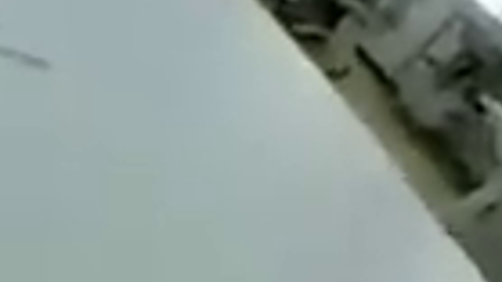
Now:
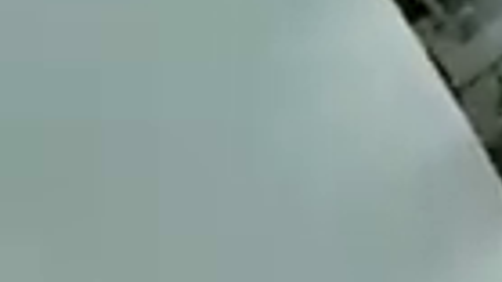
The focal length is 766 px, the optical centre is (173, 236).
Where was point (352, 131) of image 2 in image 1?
[243, 166]
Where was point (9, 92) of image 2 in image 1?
out of view
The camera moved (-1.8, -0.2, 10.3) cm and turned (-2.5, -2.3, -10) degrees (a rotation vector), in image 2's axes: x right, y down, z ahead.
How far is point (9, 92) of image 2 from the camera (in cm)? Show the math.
In image 1: out of view, so can't triangulate
Depth ~ 19.8 cm
